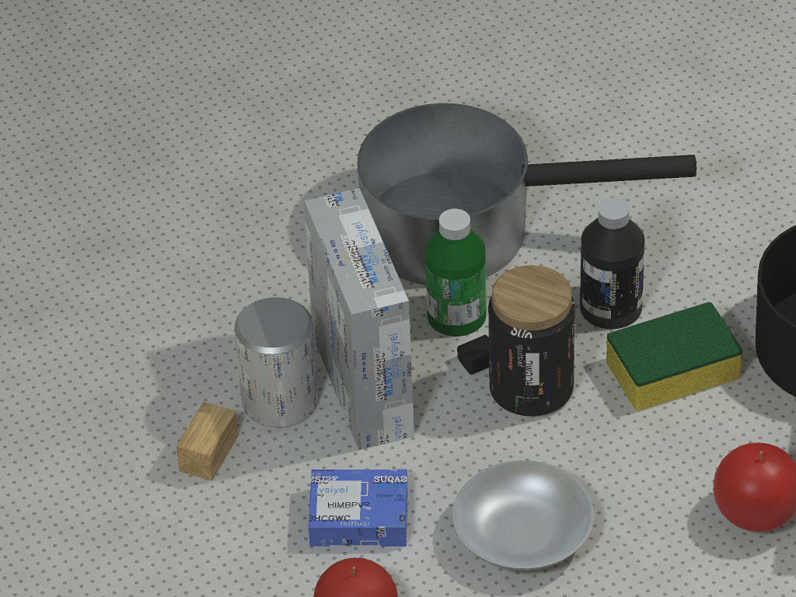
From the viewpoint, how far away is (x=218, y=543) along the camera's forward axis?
2.911 meters

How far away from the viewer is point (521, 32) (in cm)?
340.2

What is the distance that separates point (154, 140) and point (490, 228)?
41.4cm

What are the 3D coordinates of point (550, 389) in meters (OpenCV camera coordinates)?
(0.145, 0.087, 2.981)

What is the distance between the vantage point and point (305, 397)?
299.1 centimetres

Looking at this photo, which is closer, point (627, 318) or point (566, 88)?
point (627, 318)

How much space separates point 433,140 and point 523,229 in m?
0.138

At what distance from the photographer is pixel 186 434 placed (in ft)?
9.699

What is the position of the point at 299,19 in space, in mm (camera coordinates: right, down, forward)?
(-107, -305, 3428)

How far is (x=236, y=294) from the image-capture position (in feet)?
10.290

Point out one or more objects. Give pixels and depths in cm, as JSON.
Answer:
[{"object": "bowl", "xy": [523, 514], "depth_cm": 291.9}, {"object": "plug", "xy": [474, 354], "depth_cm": 303.9}]

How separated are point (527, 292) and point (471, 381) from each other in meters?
0.145

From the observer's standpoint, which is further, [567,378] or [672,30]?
[672,30]

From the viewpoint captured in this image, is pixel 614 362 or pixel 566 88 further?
pixel 566 88

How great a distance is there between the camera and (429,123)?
10.494 feet

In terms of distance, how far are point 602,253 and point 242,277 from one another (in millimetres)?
377

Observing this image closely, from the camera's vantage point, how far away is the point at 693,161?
307.1 cm

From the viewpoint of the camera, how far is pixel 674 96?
3.323m
